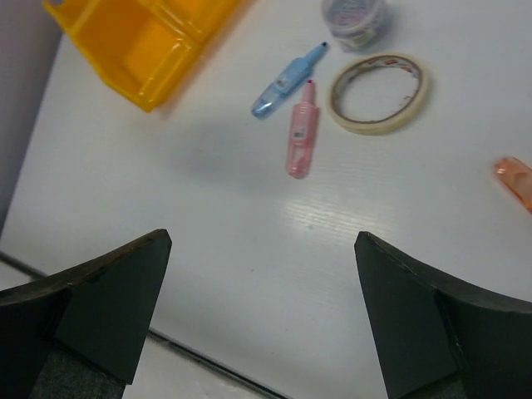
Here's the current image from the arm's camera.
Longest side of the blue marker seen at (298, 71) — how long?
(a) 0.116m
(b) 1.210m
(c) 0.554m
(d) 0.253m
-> (a)
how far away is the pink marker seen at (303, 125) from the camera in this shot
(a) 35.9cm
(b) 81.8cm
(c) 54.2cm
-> (a)
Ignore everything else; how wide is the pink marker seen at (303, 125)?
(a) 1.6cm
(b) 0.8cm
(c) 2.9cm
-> (c)
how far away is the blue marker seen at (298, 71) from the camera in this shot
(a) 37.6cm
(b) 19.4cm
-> (a)
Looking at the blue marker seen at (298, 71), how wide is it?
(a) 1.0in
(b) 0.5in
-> (a)
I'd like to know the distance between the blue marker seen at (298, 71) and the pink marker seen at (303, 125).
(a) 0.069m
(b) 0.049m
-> (a)
